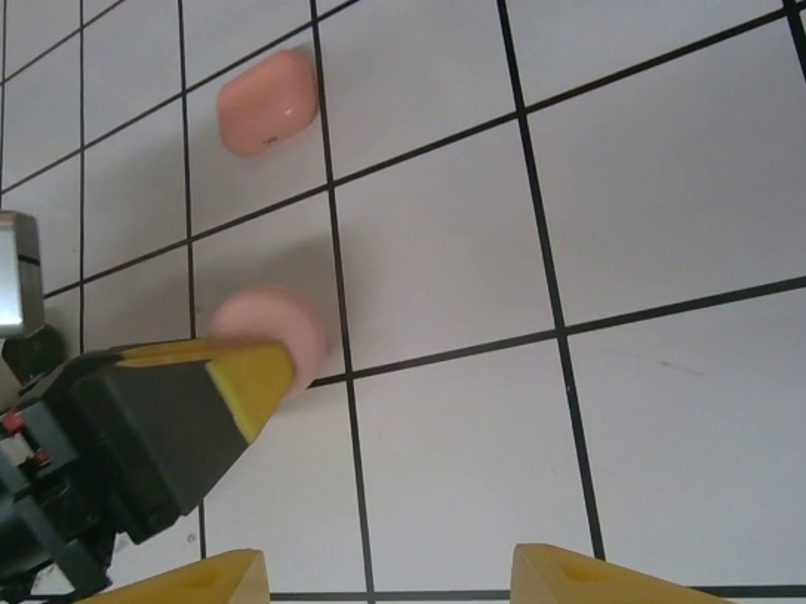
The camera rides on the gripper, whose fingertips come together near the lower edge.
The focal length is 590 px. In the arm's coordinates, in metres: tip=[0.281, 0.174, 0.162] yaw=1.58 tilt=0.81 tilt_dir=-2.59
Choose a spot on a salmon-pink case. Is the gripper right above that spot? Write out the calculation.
Salmon-pink case: pixel (265, 104)
Going straight down, the gripper lands at: (580, 519)
Gap right in the picture ~ -0.134 m
Gap up in the picture ~ 0.210 m
Picture right, in the arm's axes = (cos(yaw), sin(yaw)) = (cos(1.58), sin(1.58)) = (-0.009, 1.000)
Picture up, in the arm's axes = (-sin(yaw), cos(yaw)) = (-1.000, -0.009)
Move = gap right * picture right + gap up * picture up = -0.134 * (-0.009, 1.000) + 0.210 * (-1.000, -0.009) = (-0.209, -0.136) m
New position = tip + move = (0.281, 0.174) + (-0.209, -0.136) = (0.072, 0.038) m
Length of the move = sqrt((-0.209)**2 + (-0.136)**2) = 0.249 m
Lined up (within 0.02 m)? 0.249 >= 0.02, so no
